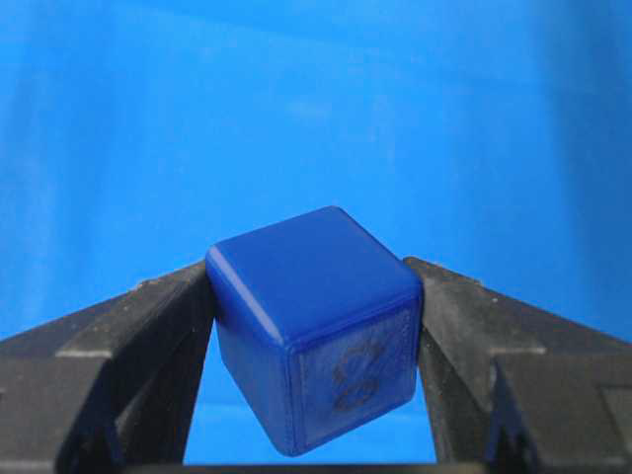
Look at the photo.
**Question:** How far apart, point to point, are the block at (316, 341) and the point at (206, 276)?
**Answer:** about 3.6cm

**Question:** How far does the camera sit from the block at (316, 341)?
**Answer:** about 11.1cm

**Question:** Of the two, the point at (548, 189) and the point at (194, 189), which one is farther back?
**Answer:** the point at (548, 189)

